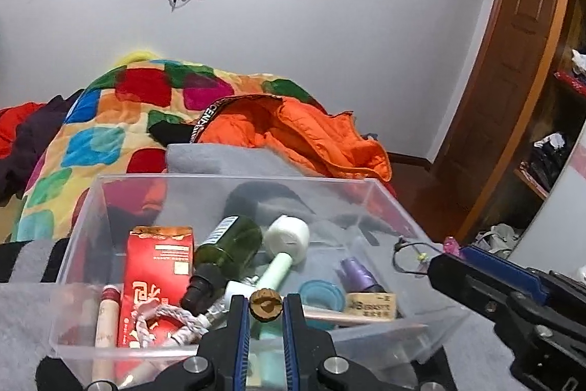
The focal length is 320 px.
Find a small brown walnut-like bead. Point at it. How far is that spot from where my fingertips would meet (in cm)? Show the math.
Where the fingertips would meet: at (267, 307), depth ≈ 13.1 cm
Small brown walnut-like bead: at (266, 304), depth ≈ 13.2 cm
Forward = object depth − fingertip depth = 13.2 − 13.1 = 0.1 cm
Right of the fingertips ≈ 0.0 cm
Down from the fingertips ≈ -0.1 cm
Total distance = √(forward² + right² + down²) = √(0.1² + 0.0² + (-0.1)²) = 0.1 cm
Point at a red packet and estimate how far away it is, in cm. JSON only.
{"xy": [158, 263], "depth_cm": 23.0}
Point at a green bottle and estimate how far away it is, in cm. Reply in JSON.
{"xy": [229, 243], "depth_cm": 23.5}
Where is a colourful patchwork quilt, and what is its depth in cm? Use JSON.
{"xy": [104, 140], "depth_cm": 57.6}
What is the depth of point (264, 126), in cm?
55.2
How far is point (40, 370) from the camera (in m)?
0.15
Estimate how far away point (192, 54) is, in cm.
146.2
